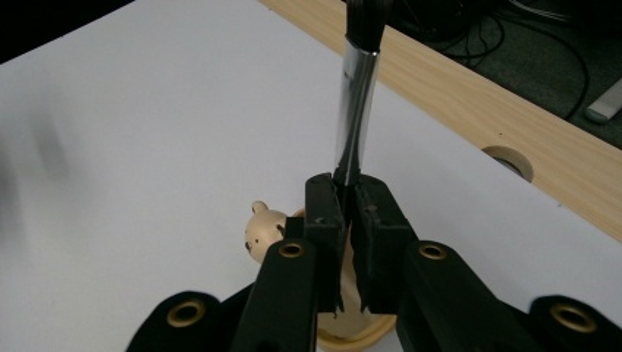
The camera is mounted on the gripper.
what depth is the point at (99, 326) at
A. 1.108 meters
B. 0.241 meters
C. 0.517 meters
B.
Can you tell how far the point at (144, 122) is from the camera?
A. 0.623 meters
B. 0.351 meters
B.
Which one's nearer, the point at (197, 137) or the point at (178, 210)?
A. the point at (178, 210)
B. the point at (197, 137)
A.
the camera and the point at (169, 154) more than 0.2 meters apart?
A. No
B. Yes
B.
